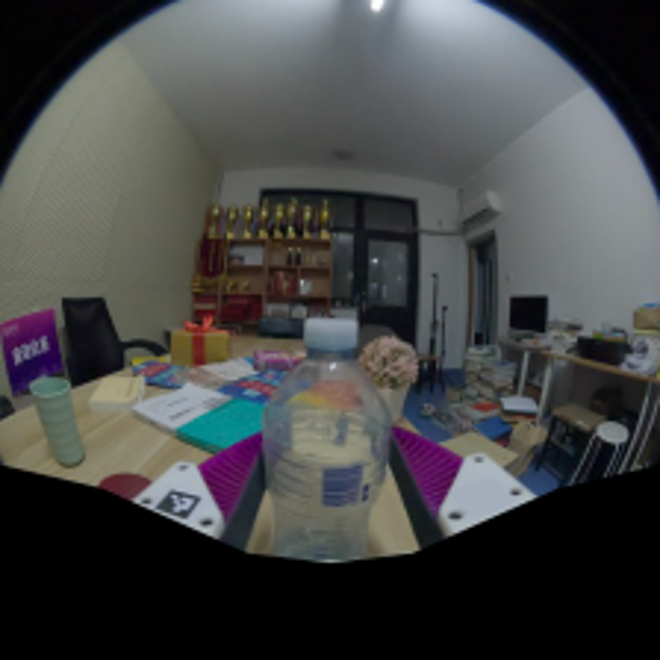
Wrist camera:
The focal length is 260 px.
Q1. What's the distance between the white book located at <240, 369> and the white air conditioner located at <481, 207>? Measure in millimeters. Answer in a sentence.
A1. The segment joining the white book located at <240, 369> and the white air conditioner located at <481, 207> has a length of 3303mm.

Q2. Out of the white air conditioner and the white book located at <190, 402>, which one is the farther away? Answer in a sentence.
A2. Of the white air conditioner and the white book located at <190, 402>, the one with the larger depth is the white air conditioner.

